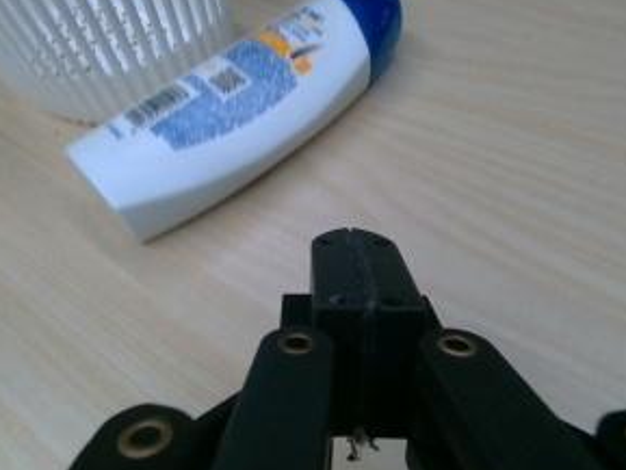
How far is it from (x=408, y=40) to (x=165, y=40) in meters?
0.130

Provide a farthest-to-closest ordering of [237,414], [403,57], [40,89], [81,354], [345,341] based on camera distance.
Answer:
1. [403,57]
2. [40,89]
3. [81,354]
4. [345,341]
5. [237,414]

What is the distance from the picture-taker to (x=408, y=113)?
0.227 meters

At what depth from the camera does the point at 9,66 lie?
0.210 meters

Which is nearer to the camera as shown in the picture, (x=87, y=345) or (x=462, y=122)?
(x=87, y=345)

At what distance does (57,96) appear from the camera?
220 mm

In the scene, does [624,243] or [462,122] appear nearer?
[624,243]

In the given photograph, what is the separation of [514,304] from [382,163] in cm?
8.1

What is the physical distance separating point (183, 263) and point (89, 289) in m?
0.039

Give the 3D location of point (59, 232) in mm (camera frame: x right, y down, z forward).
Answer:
(-112, -1, 204)

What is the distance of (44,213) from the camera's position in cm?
21.1

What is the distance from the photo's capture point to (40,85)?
0.215 meters

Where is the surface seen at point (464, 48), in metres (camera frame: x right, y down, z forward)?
(0.080, -0.099, 0.251)

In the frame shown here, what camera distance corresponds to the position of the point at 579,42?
24.6 centimetres

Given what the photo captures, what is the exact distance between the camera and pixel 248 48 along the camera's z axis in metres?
0.207

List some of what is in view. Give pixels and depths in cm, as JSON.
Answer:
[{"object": "bottle", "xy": [224, 107], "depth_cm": 19.2}, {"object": "basket", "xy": [81, 27], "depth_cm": 18.8}]

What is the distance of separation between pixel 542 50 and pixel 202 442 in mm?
259

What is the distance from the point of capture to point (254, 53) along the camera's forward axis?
205 millimetres
